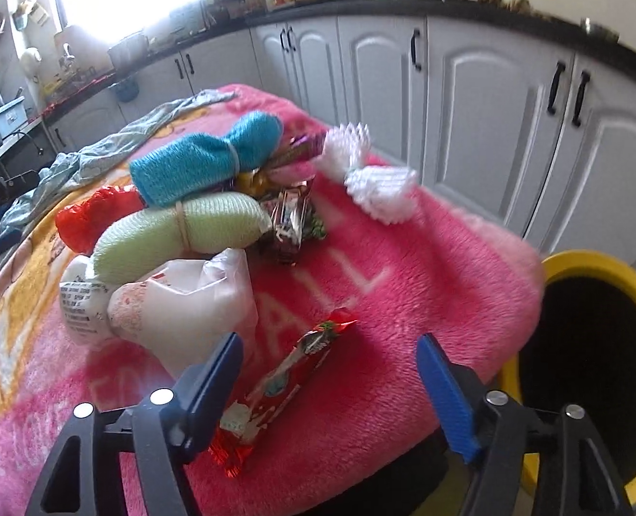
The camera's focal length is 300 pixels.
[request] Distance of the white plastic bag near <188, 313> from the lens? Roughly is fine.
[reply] Around 5 inches.
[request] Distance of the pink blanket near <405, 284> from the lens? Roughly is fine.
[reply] Around 7 inches.
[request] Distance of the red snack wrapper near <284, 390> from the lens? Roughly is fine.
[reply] Around 5 inches.
